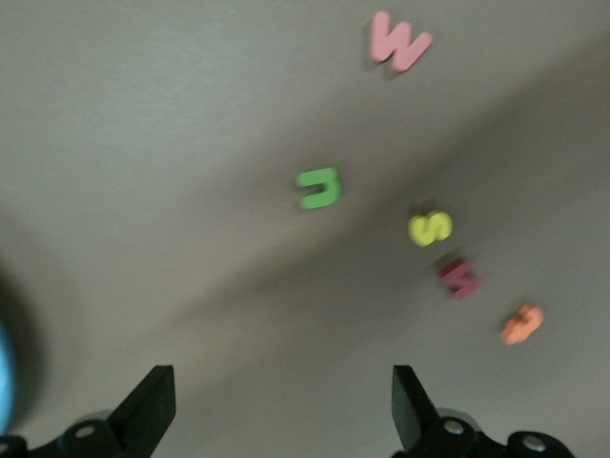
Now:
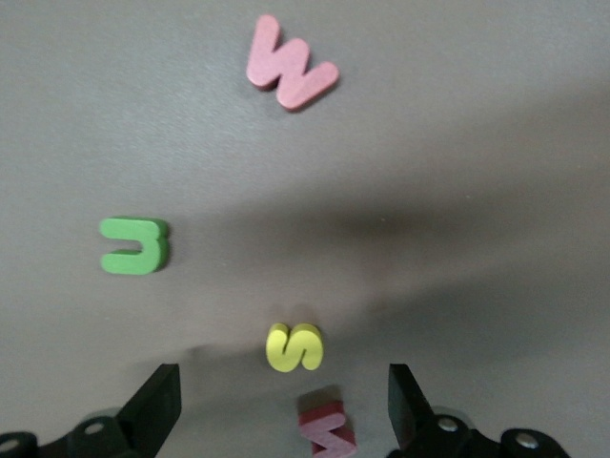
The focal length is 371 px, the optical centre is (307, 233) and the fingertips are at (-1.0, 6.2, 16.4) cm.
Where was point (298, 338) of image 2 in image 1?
[434, 219]
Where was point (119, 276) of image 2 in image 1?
[315, 209]
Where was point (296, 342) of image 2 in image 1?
[433, 222]
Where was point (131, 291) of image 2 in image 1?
[320, 219]
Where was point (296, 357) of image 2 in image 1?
[434, 233]
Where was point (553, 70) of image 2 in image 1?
out of view
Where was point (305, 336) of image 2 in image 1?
[439, 217]
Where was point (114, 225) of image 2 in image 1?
[305, 177]
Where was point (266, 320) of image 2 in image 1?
[407, 215]
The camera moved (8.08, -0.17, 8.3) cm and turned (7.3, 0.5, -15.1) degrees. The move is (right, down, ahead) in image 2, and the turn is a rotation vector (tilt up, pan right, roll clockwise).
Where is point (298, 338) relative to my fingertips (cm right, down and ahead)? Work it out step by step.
In image 1: (434, 219)
Lens distortion: small
Corrected for the turn = (434, 219) rotated by (-7.3, -0.5, 15.1) degrees = (425, 299)
Disparity in x = 425 - 298 = 127 px
Pixels from centre = 425 - 307 = 118 px
Depth = (focal length * move right - pixels from centre * move ahead) / disparity = (371 * 8.08 - 118 * 8.3) / 127 = (2997.68 - 979.4) / 127 = 2018.28 / 127 = 15.9 cm
Right of the camera = (x - centre x) * depth / focal length = (298 - 307) * 15.9 / 371 = -0.4 cm
Down from the camera = (y - centre y) * depth / focal length = (338 - 233) * 15.9 / 371 = 4.5 cm
From the fingertips = (right, down, depth) - fingertips = (-0.4, 4.5, 15.9) - (-1.0, 6.2, 16.4) = (0.6, -1.7, -0.5) cm
Would the fingertips close on that exact spot? maybe
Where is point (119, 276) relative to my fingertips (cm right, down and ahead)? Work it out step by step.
In image 1: (315, 209)
Lens distortion: small
Corrected for the turn = (315, 209) rotated by (-7.3, -0.5, 15.1) degrees = (312, 258)
Disparity in x = 312 - 119 = 193 px
Pixels from centre = 312 - 307 = 5 px
Depth = (focal length * move right - pixels from centre * move ahead) / disparity = (371 * 8.08 - 5 * 8.3) / 193 = (2997.68 - 41.5) / 193 = 2956.18 / 193 = 15.3 cm
Right of the camera = (x - centre x) * depth / focal length = (119 - 307) * 15.3 / 371 = -7.8 cm
Down from the camera = (y - centre y) * depth / focal length = (276 - 233) * 15.3 / 371 = 1.8 cm
From the fingertips = (right, down, depth) - fingertips = (-7.8, 1.8, 15.3) - (-1.0, 6.2, 16.4) = (-6.8, -4.4, -1.1) cm
Would the fingertips close on that exact spot? no
